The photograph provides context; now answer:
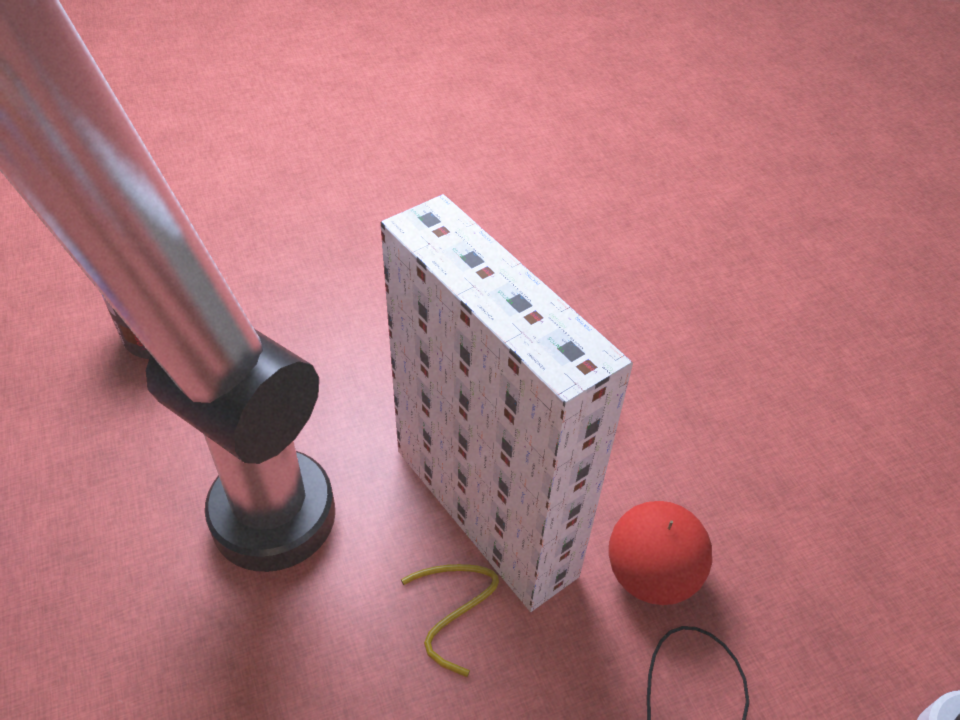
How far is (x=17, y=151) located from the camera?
1.230 feet

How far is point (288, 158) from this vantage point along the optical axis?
110.9cm

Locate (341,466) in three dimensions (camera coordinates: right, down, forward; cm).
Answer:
(-13.0, 10.0, 79.8)

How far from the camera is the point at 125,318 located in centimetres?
49.5

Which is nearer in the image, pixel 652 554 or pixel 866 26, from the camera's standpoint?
pixel 652 554

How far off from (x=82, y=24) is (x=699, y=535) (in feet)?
3.985

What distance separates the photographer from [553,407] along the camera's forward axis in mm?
510

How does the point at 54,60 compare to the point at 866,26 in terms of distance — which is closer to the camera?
the point at 54,60

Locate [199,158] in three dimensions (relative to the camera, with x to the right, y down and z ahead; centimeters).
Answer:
(-36.4, -26.1, 110.4)

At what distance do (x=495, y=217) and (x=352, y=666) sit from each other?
22.42 inches

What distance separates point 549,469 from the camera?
0.553 metres

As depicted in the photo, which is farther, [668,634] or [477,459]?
[668,634]

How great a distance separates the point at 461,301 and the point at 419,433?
215mm

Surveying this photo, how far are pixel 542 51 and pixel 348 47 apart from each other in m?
0.297

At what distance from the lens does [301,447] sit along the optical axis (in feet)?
2.659

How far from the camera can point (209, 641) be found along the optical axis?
2.245 feet

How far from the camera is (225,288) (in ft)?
1.726
